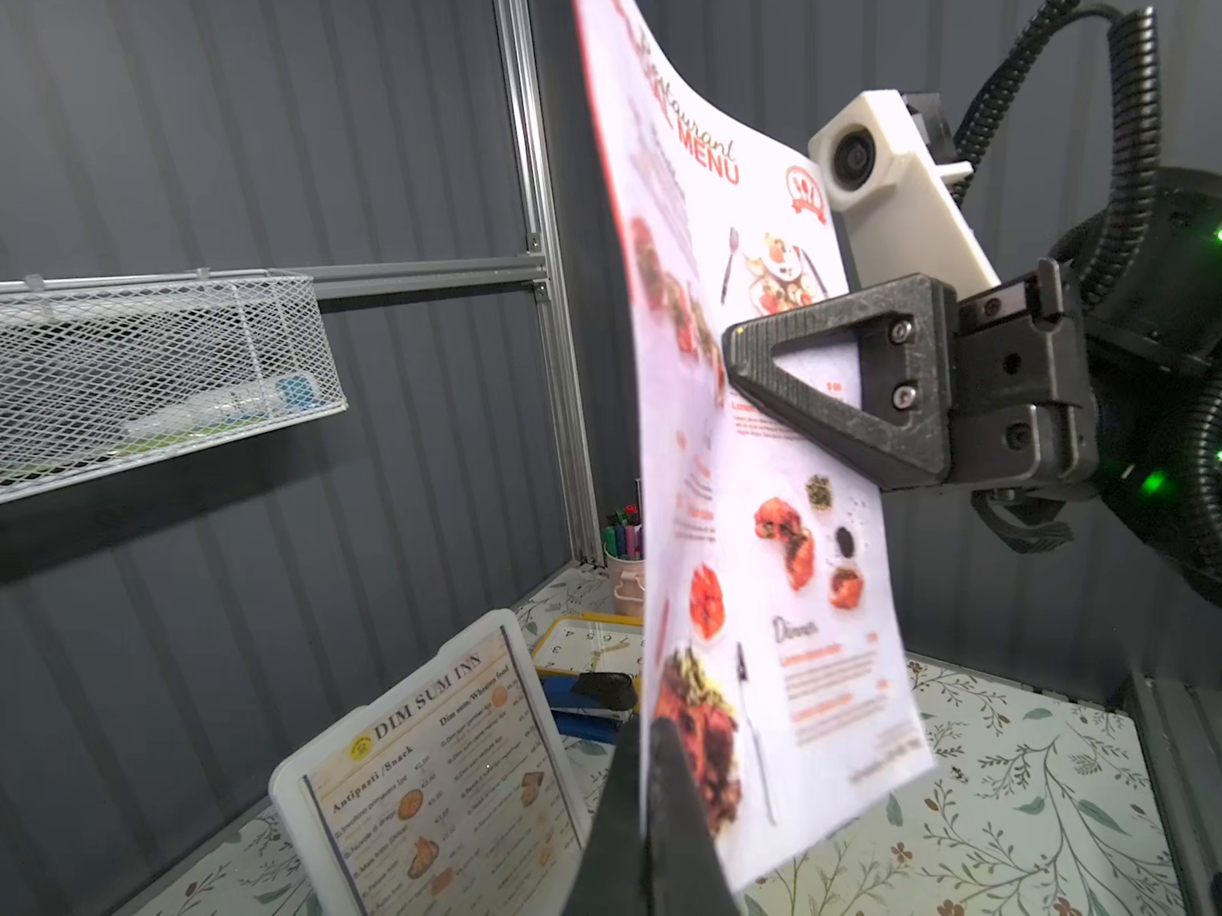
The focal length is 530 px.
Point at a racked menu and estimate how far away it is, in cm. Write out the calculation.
Location: (435, 793)
Opposite edges: (322, 837), (554, 753)
Span in pixels = sqrt((554 - 322)^2 + (837 - 753)^2) = 247 px
True span: about 15.7 cm
Distance = focal length * true span / span in pixels = 530 * 15.7 / 247 = 33.7 cm
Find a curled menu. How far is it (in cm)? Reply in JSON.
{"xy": [772, 634], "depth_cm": 15.6}
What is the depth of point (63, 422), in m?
0.325
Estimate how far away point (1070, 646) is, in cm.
57.4
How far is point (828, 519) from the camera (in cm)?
17.3
